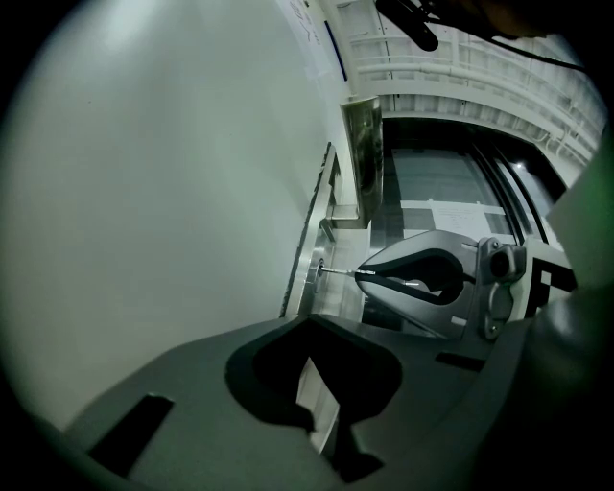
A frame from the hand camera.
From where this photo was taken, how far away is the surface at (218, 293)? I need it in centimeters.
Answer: 6.3 cm.
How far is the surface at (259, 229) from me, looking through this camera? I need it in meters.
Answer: 0.090 m.
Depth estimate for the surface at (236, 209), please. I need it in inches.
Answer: 2.8 in.
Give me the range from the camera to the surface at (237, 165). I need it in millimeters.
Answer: 69 mm.
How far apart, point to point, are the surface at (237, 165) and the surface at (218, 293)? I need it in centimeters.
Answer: 6.8 cm.
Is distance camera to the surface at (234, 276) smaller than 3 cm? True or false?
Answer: False.
